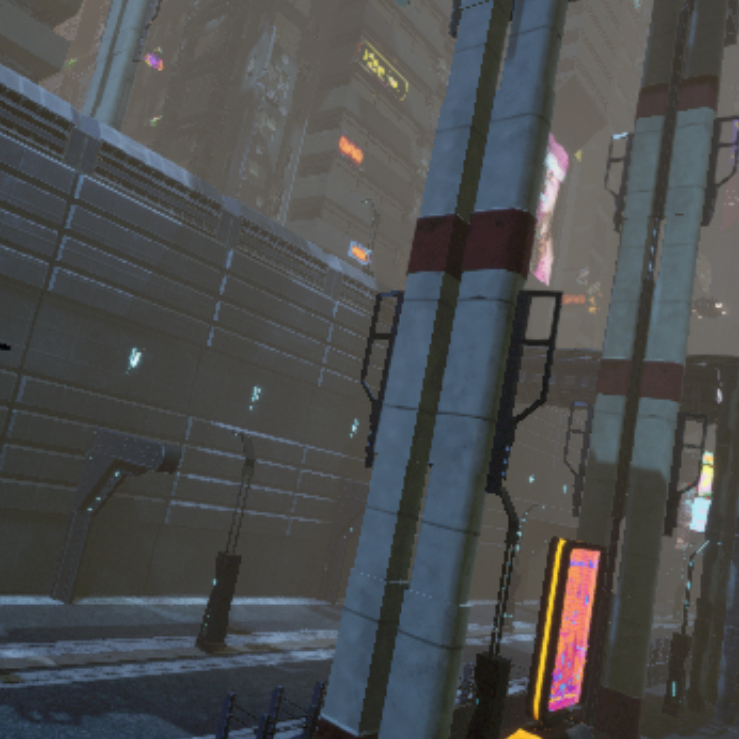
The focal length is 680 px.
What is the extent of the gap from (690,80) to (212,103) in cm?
2505

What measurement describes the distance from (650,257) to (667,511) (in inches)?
290

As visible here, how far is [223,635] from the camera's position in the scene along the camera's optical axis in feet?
58.5

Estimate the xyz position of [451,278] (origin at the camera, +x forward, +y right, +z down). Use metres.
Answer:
(12.74, 1.43, -1.69)

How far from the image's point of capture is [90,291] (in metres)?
19.0

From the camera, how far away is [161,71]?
42.4m

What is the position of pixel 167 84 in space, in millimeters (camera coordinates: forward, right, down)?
(43860, -13675, -19268)

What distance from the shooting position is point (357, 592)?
1197 centimetres

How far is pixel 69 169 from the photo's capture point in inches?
717

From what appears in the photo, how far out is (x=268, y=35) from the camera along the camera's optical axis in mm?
38560

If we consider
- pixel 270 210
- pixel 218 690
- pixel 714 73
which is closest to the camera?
pixel 218 690

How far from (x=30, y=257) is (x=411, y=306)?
11.3 meters

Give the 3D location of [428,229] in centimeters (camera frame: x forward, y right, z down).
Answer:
(1289, 102, -264)

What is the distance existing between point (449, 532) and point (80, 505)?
40.2 ft

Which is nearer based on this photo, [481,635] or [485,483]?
[485,483]

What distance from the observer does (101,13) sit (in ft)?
172

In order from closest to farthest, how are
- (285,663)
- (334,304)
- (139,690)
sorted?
(139,690)
(285,663)
(334,304)

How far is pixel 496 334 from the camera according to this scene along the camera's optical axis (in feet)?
38.4

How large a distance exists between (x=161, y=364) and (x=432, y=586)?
13320 millimetres

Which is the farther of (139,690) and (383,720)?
(139,690)

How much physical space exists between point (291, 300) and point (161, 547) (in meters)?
10.1

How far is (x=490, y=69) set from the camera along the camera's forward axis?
13462 mm

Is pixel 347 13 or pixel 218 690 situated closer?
pixel 218 690
